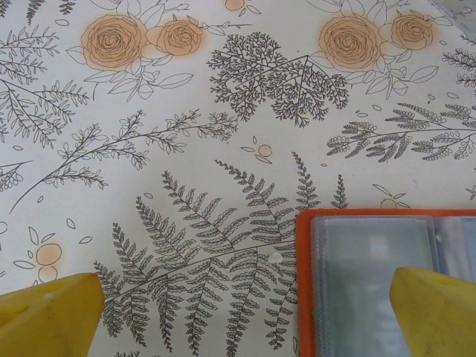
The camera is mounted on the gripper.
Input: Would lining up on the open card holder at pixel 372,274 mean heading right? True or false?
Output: True
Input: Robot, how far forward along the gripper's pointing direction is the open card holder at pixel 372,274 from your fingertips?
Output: Close to 3.6cm.
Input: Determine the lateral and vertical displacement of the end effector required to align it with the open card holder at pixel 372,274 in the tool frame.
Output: Shift 6.2cm right and 3.1cm down.
